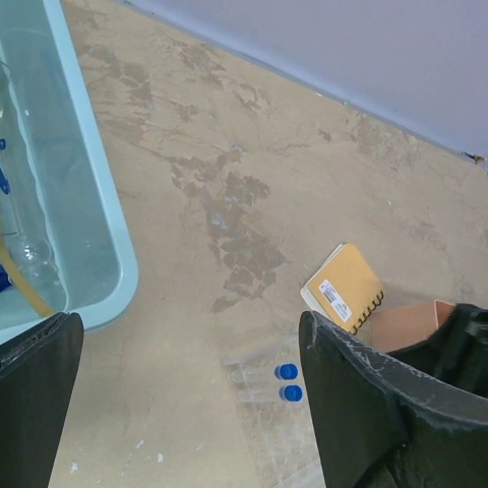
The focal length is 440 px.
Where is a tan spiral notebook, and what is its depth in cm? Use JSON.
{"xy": [341, 292], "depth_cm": 51.1}
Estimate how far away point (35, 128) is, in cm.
33.3
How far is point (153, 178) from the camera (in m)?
0.446
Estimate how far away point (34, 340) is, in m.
0.113
